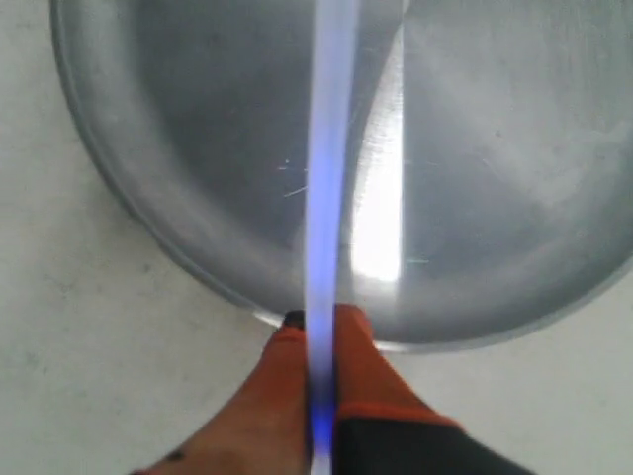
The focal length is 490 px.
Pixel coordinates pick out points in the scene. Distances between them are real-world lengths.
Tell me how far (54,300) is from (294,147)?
102mm

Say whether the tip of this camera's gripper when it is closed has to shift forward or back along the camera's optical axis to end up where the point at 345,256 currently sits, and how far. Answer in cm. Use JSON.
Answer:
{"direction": "forward", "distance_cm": 6.7}

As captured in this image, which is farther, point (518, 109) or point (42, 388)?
point (518, 109)

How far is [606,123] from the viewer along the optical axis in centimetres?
20.6

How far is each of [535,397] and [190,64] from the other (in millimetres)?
186

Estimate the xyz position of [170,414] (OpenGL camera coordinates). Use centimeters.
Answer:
(-5.1, -7.0, -17.4)

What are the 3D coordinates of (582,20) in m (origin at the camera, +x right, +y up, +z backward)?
(0.114, 0.084, -0.211)

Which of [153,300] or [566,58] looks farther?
[566,58]

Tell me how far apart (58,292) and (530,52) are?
20.7 cm

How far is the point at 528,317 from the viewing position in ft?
0.61

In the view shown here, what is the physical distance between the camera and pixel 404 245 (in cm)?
19.1

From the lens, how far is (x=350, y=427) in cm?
7.3

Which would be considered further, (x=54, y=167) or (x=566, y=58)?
(x=566, y=58)

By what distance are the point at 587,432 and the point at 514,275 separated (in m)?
0.07

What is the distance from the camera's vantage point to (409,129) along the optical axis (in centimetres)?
19.7

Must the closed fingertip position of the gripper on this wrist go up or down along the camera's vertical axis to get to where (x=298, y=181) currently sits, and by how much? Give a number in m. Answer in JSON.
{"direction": "up", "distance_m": 0.047}

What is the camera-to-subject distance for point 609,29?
211mm

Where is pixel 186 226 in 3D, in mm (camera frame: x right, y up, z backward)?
(-47, -3, -177)

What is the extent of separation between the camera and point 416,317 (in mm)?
185

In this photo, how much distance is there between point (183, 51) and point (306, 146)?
59 millimetres

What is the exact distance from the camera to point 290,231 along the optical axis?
18.5 centimetres

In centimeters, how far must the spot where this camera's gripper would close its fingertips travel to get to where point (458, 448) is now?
5.7

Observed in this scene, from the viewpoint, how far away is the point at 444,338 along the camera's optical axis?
18.0 centimetres

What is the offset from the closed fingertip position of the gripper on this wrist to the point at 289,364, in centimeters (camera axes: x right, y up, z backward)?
(-0.6, 0.7, 3.1)

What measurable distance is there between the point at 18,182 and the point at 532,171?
0.20 metres
